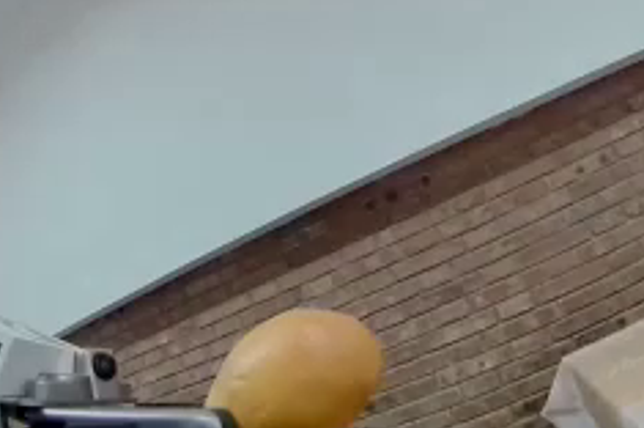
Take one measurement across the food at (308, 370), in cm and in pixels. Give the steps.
Real size ≈ 7.8 cm
Opposite edges: (212, 387), (382, 358)
Size in the image = √((382 - 212)² + (387 - 358)²) = 172 px
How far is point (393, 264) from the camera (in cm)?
130.6
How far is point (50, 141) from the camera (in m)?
1.535
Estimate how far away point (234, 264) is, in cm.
142.8
